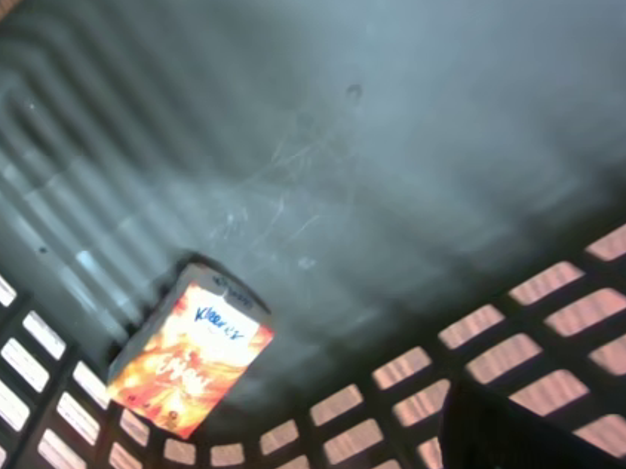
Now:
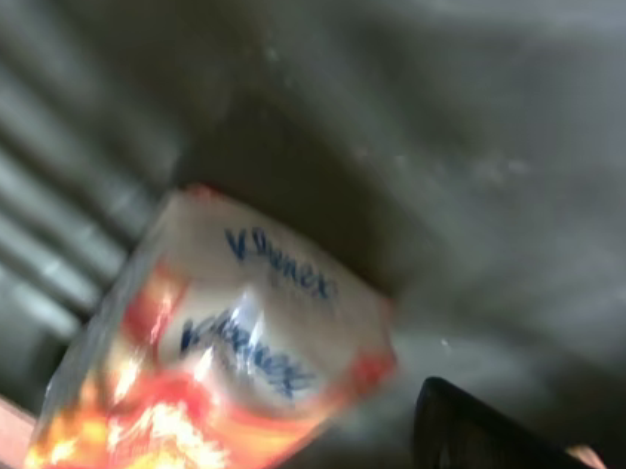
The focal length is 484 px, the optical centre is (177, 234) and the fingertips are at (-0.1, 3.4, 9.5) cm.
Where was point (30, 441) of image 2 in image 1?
[106, 386]
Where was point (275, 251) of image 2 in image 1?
[229, 286]
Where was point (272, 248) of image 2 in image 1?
[228, 284]
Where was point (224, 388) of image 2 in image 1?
[210, 342]
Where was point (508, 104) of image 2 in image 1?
[306, 240]
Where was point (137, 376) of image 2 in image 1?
[175, 335]
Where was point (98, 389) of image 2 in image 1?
[156, 343]
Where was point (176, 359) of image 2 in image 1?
[192, 326]
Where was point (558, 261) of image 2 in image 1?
[335, 304]
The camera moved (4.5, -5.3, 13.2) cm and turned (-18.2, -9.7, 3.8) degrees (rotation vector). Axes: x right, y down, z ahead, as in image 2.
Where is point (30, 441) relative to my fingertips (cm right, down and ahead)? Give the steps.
Same point in image 1: (106, 386)
Lens distortion: small
Corrected for the turn = (106, 386) rotated by (18.2, 9.7, -3.8) degrees = (195, 228)
Parallax in y = 228 - 441 = -213 px
Pixels from centre = 228 - 234 = -6 px
Depth = (focal length · move down - pixels from centre · move ahead) / parallax = (484 · (-5.3) - (-6) · 13.2) / (-213) = (-2565.2 - (-79.2)) / (-213) = -2486 / (-213) = 11.7 cm
Right of the camera = (x - centre x) · depth / focal length = (30 - 177) · 11.7 / 484 = -3.6 cm
Down from the camera = (y - centre y) · depth / focal length = (441 - 234) · 11.7 / 484 = 5.0 cm
Offset = (right, down, depth) - fingertips = (-3.6, 5.0, 11.7) - (-0.1, 3.4, 9.5) = (-3.5, 1.6, 2.2) cm
Would closing now pinch that exact spot? no
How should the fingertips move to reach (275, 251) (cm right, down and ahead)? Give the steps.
Same point in image 1: (229, 286)
Lens distortion: small
Corrected for the turn = (229, 286) rotated by (18.2, 9.7, -3.8) degrees = (315, 123)
Parallax in y = 123 - 251 = -128 px
Pixels from centre = 123 - 234 = -111 px
Depth = (focal length · move down - pixels from centre · move ahead) / parallax = (484 · (-5.3) - (-111) · 13.2) / (-128) = (-2565.2 - (-1465.2)) / (-128) = -1100 / (-128) = 8.6 cm
Right of the camera = (x - centre x) · depth / focal length = (275 - 177) · 8.6 / 484 = 1.7 cm
Down from the camera = (y - centre y) · depth / focal length = (251 - 234) · 8.6 / 484 = 0.3 cm
Offset = (right, down, depth) - fingertips = (1.7, 0.3, 8.6) - (-0.1, 3.4, 9.5) = (1.8, -3.1, -0.9) cm
Would closing now pinch that exact spot? no
